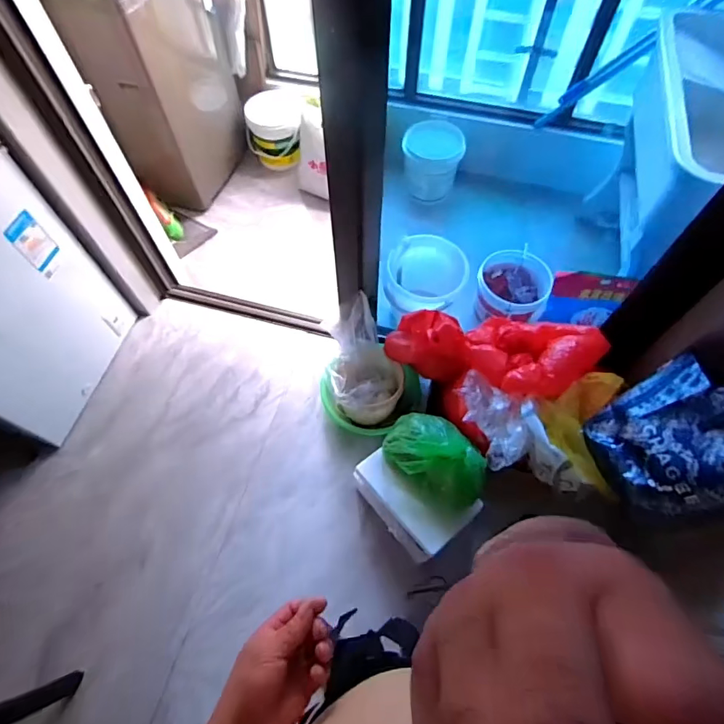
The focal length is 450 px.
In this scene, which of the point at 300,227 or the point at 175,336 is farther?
the point at 300,227

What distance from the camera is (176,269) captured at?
6.117ft

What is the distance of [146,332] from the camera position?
68.46 inches

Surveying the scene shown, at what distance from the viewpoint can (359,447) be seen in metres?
1.496

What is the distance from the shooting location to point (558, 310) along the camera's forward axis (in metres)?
1.556

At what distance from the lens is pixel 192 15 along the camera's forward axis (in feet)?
5.942

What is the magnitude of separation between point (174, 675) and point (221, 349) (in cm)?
102.7

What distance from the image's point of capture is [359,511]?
141.6cm

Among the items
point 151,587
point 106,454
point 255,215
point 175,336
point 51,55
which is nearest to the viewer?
point 51,55

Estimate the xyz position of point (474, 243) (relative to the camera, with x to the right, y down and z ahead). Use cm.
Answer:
(48.7, -51.0, 194.1)

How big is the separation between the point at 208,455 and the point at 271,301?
738 millimetres

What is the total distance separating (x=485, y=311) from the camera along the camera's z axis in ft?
5.640

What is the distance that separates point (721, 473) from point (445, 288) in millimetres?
1018

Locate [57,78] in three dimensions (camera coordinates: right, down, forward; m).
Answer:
(-0.774, -0.721, 1.146)

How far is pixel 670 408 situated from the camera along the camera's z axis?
1000 mm

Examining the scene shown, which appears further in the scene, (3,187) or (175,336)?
(175,336)

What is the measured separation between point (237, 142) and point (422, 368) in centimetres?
148.3

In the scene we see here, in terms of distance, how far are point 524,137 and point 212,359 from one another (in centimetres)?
159.1

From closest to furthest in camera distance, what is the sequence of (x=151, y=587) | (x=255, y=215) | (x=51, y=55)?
(x=51, y=55)
(x=151, y=587)
(x=255, y=215)

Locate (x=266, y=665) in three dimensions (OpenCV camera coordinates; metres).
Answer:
(-0.089, 0.283, 0.420)

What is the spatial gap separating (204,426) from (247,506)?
1.115ft

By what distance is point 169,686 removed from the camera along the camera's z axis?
4.037 feet
